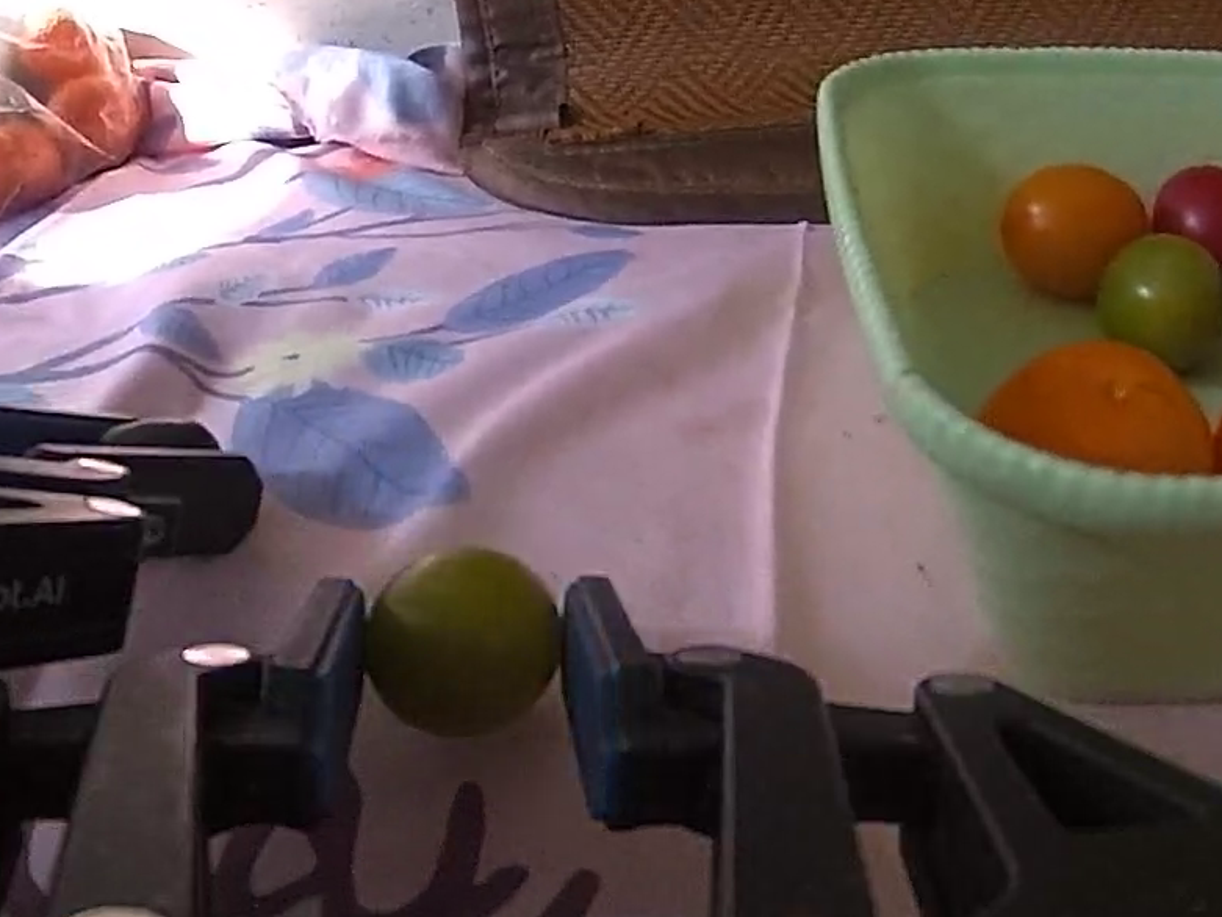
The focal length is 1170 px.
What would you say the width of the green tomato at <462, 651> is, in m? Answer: 0.024 metres.
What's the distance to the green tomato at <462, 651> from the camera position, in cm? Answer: 13.4 centimetres.
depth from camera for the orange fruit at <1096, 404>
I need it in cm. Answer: 15.6 centimetres.
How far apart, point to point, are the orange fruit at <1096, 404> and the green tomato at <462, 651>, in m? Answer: 0.101 metres.
